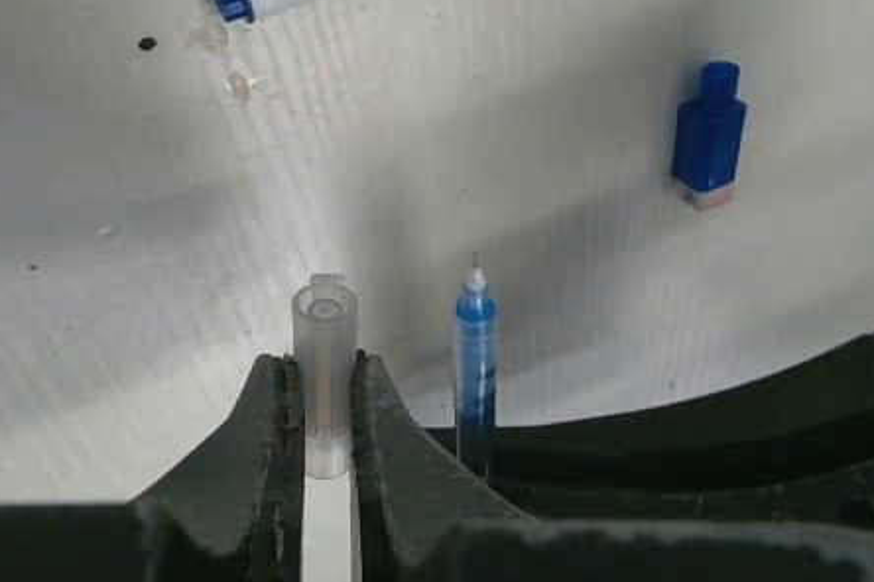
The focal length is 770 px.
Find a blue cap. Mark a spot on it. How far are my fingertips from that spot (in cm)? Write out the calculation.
Where the fingertips would meet: pixel (332, 368), depth ≈ 14.9 cm
Blue cap: pixel (713, 118), depth ≈ 19.6 cm
Ahead = object depth - fingertip depth = 19.6 - 14.9 = 4.7 cm
Right of the fingertips ≈ 9.8 cm
Down from the fingertips ≈ -5.8 cm
Distance = √(ahead² + right² + down²) = √(4.7² + 9.8² + (-5.8)²) = 12.3 cm
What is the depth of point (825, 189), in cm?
24.7
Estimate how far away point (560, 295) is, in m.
0.23
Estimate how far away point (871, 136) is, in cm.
24.0
